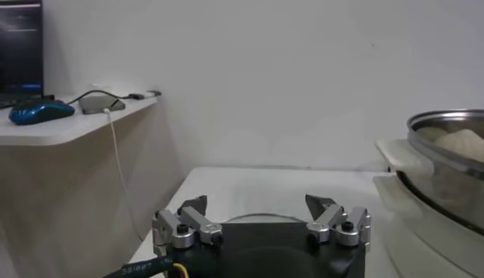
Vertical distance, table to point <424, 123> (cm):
20.4
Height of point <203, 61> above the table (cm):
29.6
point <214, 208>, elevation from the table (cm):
0.0
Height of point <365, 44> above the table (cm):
32.4
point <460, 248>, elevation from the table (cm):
11.6
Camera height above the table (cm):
32.3
